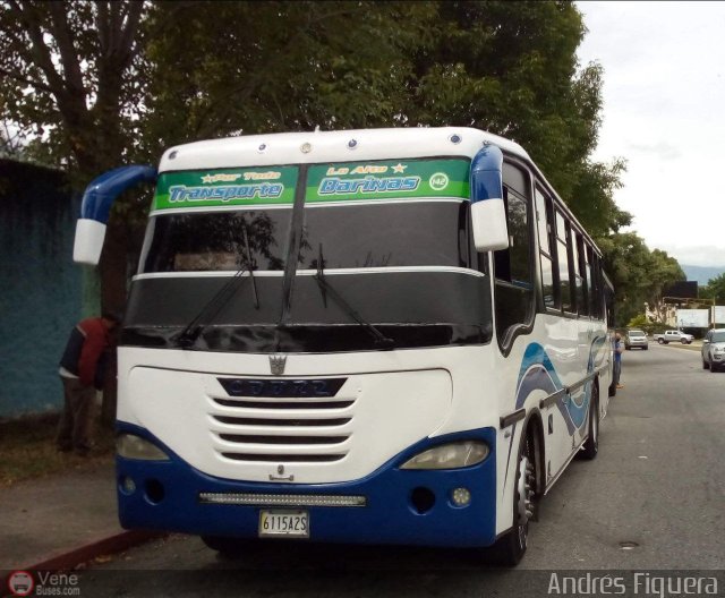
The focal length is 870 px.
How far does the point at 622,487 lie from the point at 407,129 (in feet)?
17.0

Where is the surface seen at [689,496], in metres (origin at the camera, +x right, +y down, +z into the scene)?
(3.11, 1.88, 8.24)

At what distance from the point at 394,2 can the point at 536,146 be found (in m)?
8.61

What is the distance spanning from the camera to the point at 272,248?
16.9 feet

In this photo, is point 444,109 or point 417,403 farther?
point 444,109

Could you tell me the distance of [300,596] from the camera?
16.8 ft

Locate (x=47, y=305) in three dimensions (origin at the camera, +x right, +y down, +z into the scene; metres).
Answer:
(-4.48, 0.09, 12.32)

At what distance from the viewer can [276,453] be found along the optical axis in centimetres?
475

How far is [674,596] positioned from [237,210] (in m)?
3.46

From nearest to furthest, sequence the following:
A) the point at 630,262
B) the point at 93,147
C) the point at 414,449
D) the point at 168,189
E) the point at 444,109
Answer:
the point at 414,449 < the point at 168,189 < the point at 93,147 < the point at 444,109 < the point at 630,262

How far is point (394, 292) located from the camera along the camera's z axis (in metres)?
4.85

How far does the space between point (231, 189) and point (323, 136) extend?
65 centimetres

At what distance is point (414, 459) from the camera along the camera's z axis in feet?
15.2

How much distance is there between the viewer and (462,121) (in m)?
15.6

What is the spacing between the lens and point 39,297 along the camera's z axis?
12.2 meters

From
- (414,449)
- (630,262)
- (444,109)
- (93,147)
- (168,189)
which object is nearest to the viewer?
(414,449)

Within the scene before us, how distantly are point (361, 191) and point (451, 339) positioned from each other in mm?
1066

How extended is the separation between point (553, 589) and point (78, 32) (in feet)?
24.9

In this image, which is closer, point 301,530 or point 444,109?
point 301,530

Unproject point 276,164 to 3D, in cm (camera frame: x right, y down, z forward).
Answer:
(-52, -82, 530)

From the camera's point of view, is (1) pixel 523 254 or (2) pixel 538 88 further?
(2) pixel 538 88

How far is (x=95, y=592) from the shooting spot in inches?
208

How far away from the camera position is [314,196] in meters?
5.18
